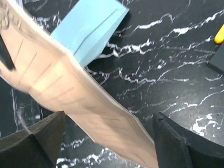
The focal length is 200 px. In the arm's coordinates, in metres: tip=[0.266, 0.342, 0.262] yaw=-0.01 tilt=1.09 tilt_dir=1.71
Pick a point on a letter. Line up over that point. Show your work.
Letter: at (75, 90)
Going straight down, the gripper lands at: (146, 124)
Error right in the picture ~ -0.026 m
Error up in the picture ~ 0.020 m
Picture right, in the arm's axes = (cos(yaw), sin(yaw)) = (cos(-0.01), sin(-0.01)) = (1.000, -0.010)
Picture up, in the arm's axes = (-sin(yaw), cos(yaw)) = (0.010, 1.000)
Move = error right * picture right + error up * picture up = -0.026 * (1.000, -0.010) + 0.020 * (0.010, 1.000) = (-0.026, 0.020) m
New position = tip + move = (0.266, 0.342) + (-0.026, 0.020) = (0.240, 0.362) m
Length of the move = sqrt((-0.026)**2 + 0.020**2) = 0.033 m
Lined up before the move (within 0.02 m)? 0.033 >= 0.02, so no
